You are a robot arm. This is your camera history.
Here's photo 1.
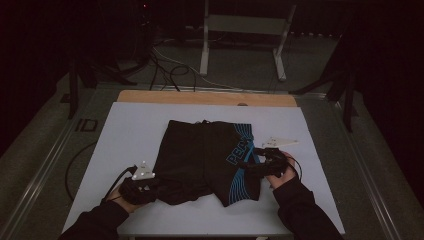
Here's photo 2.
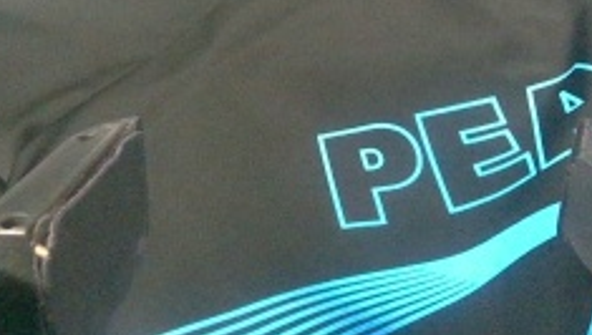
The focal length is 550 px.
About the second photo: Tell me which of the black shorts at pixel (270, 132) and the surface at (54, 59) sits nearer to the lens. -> The black shorts at pixel (270, 132)
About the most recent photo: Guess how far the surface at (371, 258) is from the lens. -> Approx. 17 centimeters
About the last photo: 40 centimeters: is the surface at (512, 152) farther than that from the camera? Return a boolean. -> False
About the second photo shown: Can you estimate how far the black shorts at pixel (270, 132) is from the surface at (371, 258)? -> Approx. 6 centimeters
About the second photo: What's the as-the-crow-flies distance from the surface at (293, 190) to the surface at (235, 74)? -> Approx. 6 centimeters
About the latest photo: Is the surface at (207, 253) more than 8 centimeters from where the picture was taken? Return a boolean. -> True
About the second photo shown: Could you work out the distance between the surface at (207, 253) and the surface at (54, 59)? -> Approx. 13 centimeters
